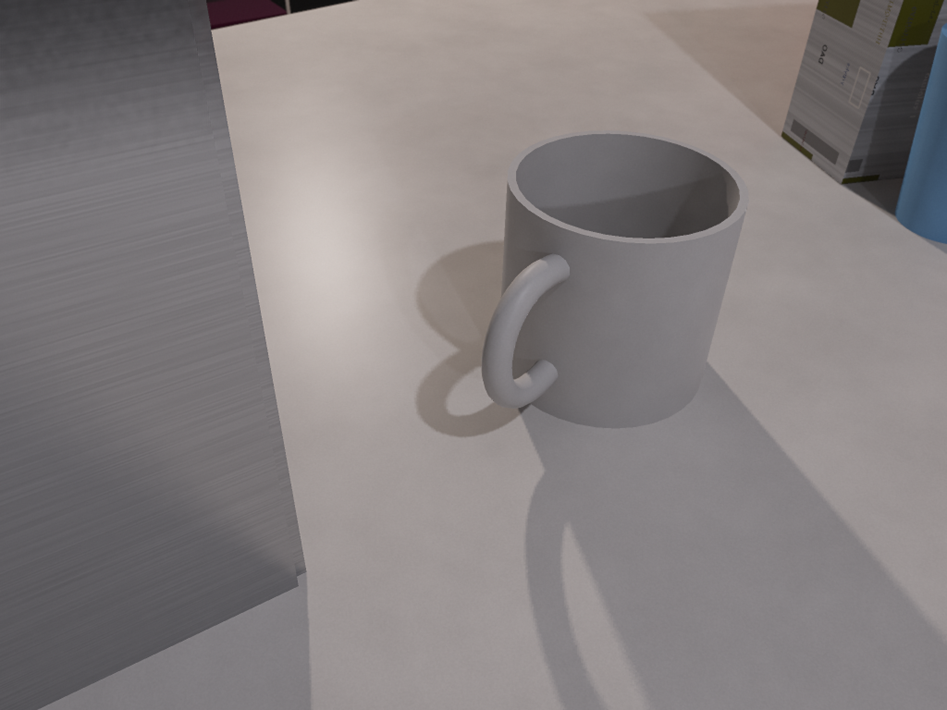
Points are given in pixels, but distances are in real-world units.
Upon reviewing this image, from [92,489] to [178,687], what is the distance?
0.229 ft

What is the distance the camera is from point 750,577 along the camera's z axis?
0.254 metres

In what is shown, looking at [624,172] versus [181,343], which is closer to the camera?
[181,343]

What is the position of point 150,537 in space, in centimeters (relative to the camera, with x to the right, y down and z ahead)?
(-8.1, 4.6, 20.5)

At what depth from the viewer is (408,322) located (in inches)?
13.86

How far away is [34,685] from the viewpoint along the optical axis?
211 mm

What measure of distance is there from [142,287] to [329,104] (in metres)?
0.395

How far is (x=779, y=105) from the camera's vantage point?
1.794 feet

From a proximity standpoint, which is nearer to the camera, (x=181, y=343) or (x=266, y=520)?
(x=181, y=343)

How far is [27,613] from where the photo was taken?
197mm

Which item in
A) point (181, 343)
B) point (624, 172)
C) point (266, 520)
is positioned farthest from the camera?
point (624, 172)

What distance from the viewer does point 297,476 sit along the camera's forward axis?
282mm

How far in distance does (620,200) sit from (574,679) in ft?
0.620

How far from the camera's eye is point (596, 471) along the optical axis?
0.287 meters

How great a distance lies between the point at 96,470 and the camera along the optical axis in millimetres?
185

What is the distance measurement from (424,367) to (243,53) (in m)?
0.384

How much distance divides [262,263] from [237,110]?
0.183 meters

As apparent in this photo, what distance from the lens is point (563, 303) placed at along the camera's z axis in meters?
0.276

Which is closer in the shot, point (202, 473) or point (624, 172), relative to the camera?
point (202, 473)

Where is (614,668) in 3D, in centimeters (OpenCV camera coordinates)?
(4.0, 8.8, 22.9)

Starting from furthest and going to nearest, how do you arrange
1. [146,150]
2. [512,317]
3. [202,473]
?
[512,317], [202,473], [146,150]

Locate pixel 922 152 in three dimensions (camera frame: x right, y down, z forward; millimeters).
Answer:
(220, -99, 401)

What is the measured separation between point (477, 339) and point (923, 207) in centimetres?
24.3
